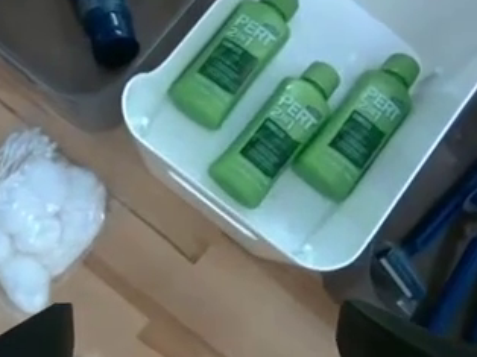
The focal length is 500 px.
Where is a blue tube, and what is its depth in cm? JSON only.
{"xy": [107, 2], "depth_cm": 29.3}
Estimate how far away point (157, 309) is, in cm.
30.9
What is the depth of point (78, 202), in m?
0.29
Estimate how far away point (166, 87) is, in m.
0.29
